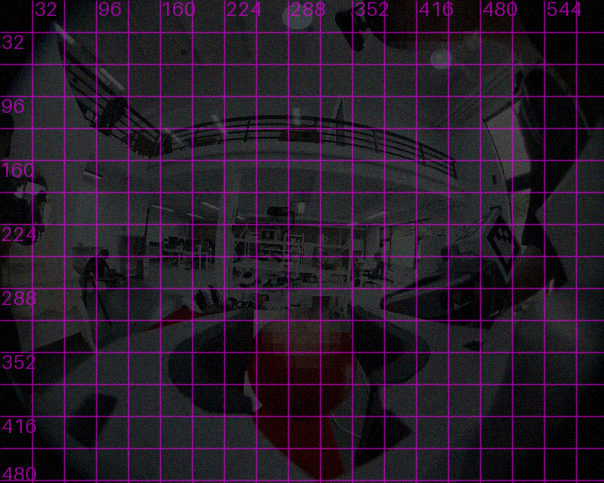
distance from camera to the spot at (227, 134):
2.45 meters
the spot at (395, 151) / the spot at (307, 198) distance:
2.77 meters
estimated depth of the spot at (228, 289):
2.22 meters
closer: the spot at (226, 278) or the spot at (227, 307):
The spot at (227, 307)
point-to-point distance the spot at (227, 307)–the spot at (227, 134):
3.38 meters
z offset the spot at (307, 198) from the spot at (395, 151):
1.93 meters
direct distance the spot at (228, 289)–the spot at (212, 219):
5.55 meters
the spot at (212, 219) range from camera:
6.37 meters
